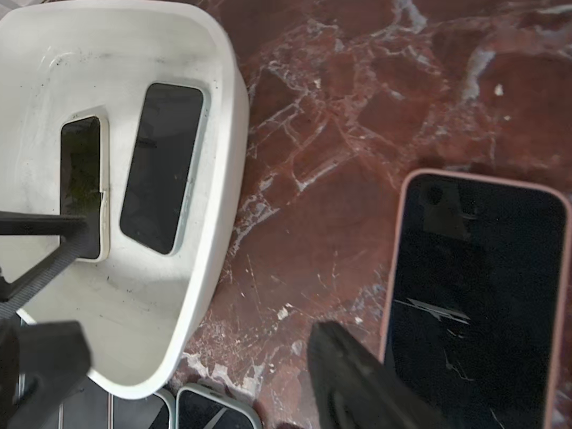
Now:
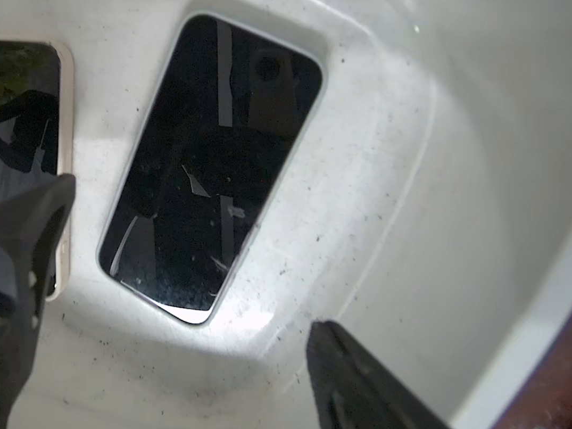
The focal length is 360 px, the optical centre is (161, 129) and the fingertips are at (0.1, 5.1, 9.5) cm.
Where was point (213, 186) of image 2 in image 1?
[167, 168]
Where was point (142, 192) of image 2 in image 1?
[136, 181]
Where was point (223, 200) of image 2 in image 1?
[172, 173]
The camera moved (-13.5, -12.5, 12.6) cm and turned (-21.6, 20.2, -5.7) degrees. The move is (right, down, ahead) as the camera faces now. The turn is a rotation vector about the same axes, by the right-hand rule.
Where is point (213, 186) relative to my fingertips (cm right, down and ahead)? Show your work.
Same point in image 1: (167, 168)
Lens distortion: small
Corrected for the turn = (167, 168) rotated by (21.6, -20.2, 5.7) degrees = (35, 20)
Parallax in x = 35 - 213 = -178 px
Pixels from centre = 35 - 161 = -126 px
Depth = (focal length * move right - pixels from centre * move ahead) / parallax = (360 * (-13.5) - (-126) * 12.6) / (-178) = (-4860 - (-1587.6)) / (-178) = -3272.4 / (-178) = 18.4 cm
Right of the camera ~ 2.7 cm
Down from the camera ~ 2.7 cm
From the fingertips = (right, down, depth) - fingertips = (2.7, 2.7, 18.4) - (0.1, 5.1, 9.5) = (2.6, -2.4, 8.9) cm
Between the fingers? no
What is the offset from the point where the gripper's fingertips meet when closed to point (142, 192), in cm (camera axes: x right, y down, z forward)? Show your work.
Same point in image 1: (136, 181)
Lens distortion: small
Corrected for the turn = (136, 181) rotated by (21.6, -20.2, 5.7) degrees = (-2, 30)
Parallax in y = 30 - 192 = -162 px
Pixels from centre = 30 - 129 = -99 px
Depth = (focal length * move down - pixels from centre * move ahead) / parallax = (360 * (-12.5) - (-99) * 12.6) / (-162) = (-4500 - (-1247.4)) / (-162) = -3252.6 / (-162) = 20.1 cm
Right of the camera ~ -1.0 cm
Down from the camera ~ 3.3 cm
From the fingertips = (right, down, depth) - fingertips = (-1.0, 3.3, 20.1) - (0.1, 5.1, 9.5) = (-1.1, -1.8, 10.6) cm
Between the fingers? no
